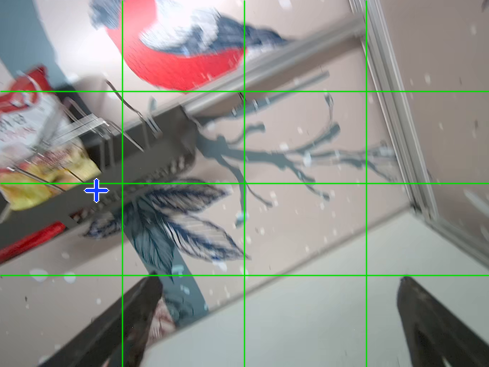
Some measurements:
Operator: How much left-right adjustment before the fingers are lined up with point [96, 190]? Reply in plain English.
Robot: Maybe 23.1 centimetres to the left.
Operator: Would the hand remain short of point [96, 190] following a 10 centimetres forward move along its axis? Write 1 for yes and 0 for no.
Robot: 1
